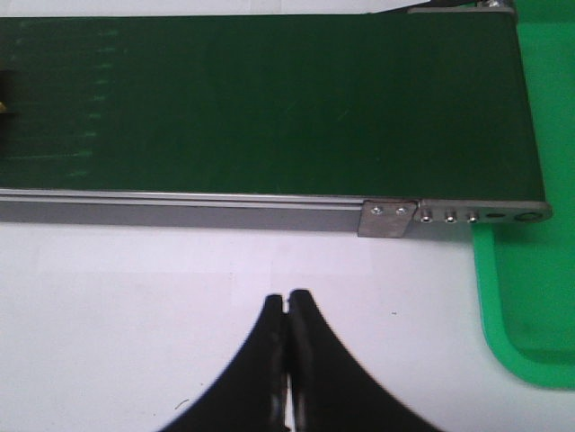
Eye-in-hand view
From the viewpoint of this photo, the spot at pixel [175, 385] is 0.316m away.
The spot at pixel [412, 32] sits 0.330m from the camera.
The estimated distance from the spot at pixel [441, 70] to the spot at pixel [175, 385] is 0.292m.
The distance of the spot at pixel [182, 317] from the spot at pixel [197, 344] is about 0.023m.
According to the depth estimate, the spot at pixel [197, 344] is 0.326m from the camera.
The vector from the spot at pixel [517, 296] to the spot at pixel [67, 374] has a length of 0.329m.
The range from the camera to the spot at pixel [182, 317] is 0.334m.
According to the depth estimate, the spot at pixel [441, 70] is 0.317m from the camera.
